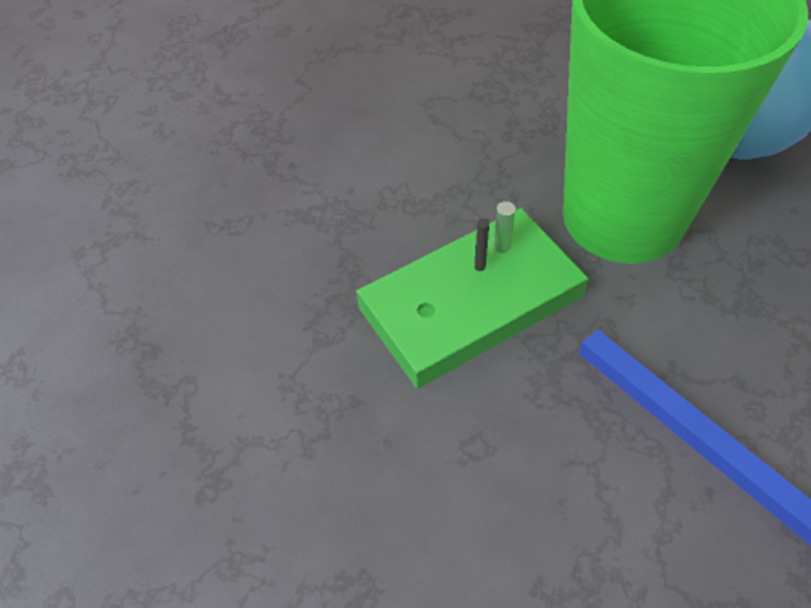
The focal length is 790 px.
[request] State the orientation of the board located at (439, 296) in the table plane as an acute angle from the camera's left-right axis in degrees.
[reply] 32
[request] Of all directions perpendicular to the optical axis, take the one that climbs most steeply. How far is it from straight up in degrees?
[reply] 55
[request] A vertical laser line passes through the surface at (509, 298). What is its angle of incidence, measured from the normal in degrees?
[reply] 0
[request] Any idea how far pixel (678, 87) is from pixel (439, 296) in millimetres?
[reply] 121
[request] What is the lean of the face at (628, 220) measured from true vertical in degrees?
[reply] 6
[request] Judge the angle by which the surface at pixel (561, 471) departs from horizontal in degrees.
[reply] 0
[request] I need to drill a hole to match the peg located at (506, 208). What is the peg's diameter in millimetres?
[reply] 7
